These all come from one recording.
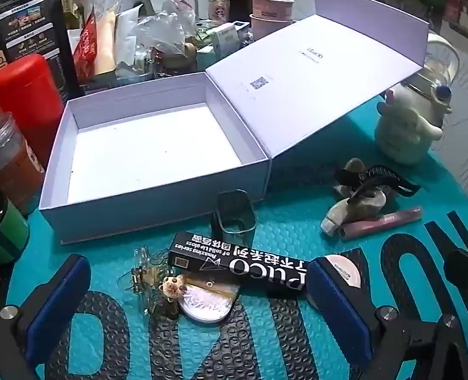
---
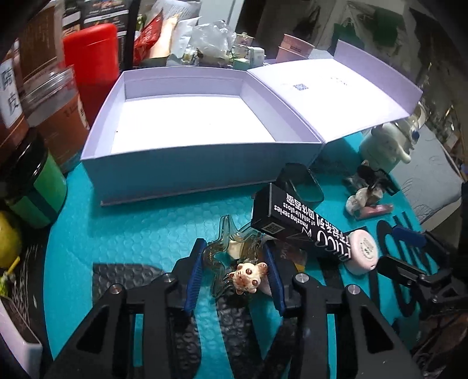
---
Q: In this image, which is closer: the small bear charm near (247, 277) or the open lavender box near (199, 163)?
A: small bear charm
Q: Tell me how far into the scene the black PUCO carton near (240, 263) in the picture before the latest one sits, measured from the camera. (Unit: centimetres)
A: 19.9
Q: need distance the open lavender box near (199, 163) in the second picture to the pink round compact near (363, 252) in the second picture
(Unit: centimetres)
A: 18.0
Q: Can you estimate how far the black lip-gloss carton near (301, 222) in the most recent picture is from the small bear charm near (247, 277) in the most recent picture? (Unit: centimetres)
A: 5.0
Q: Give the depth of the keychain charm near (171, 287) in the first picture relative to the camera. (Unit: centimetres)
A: 18.2
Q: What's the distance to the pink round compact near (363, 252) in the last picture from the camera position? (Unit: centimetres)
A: 14.2
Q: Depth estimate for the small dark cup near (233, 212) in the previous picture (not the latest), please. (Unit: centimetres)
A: 22.8
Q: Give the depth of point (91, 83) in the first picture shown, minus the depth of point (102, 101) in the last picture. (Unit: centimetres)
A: 22.1
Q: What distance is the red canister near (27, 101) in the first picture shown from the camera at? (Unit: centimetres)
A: 23.4
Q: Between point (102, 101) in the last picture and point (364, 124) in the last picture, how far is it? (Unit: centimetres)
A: 34.7
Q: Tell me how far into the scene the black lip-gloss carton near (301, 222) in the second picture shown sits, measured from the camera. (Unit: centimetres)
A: 11.1
